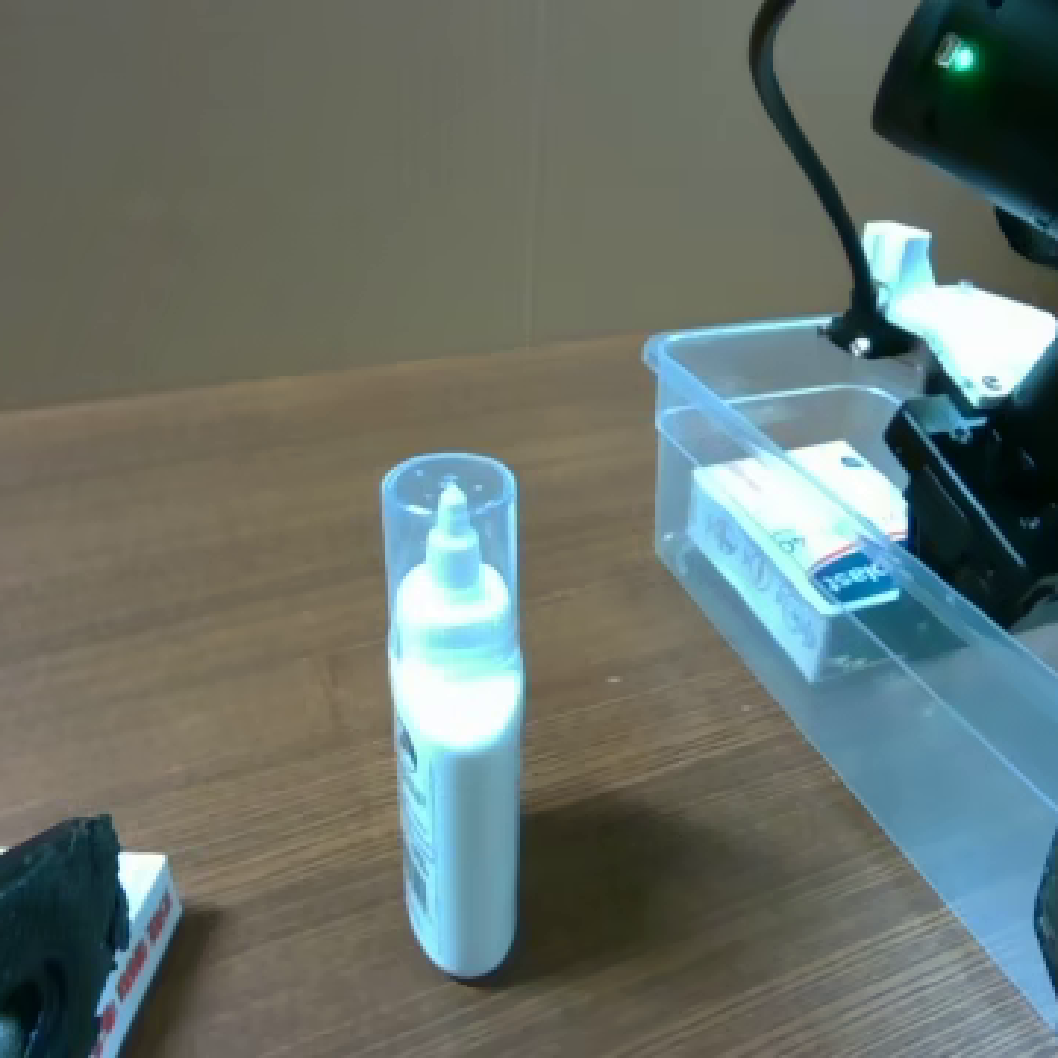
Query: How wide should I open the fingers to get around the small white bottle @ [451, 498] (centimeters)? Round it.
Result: 3 cm
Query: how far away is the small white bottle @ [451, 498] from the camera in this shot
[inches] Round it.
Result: 8 in
